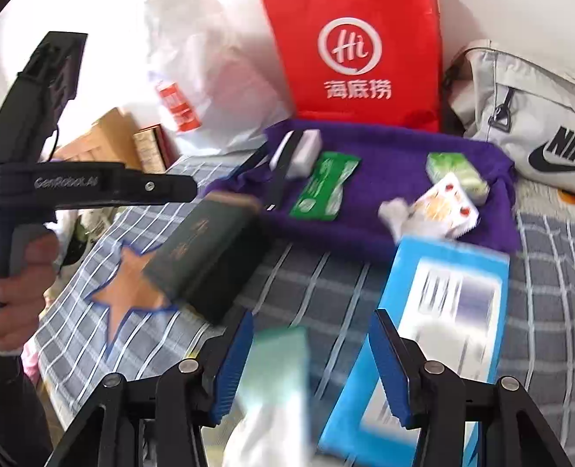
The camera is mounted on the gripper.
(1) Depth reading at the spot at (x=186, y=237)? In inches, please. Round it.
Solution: That's 10 inches.
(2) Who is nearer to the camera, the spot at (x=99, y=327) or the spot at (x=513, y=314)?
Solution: The spot at (x=513, y=314) is closest.
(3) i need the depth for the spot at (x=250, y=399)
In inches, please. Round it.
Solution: It's about 6 inches away.
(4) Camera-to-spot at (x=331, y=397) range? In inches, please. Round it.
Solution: It's about 7 inches away.
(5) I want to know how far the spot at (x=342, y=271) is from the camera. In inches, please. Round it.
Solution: Roughly 10 inches.
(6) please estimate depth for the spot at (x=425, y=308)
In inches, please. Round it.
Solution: The spot at (x=425, y=308) sits about 6 inches away.
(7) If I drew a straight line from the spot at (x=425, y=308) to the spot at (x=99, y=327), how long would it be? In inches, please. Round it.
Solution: It comes to 15 inches.
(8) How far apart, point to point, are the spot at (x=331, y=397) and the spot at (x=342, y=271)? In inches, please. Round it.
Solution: approx 5 inches
